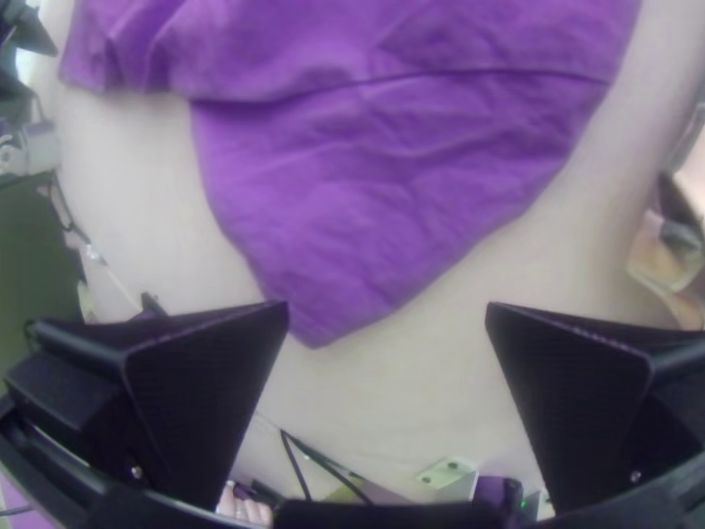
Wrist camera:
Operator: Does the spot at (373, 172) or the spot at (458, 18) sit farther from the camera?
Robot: the spot at (373, 172)
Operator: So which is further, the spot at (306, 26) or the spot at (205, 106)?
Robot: the spot at (205, 106)
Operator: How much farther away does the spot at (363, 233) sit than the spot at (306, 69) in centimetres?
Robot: 2.5 cm
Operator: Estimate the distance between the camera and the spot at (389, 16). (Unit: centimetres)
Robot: 9.4 cm
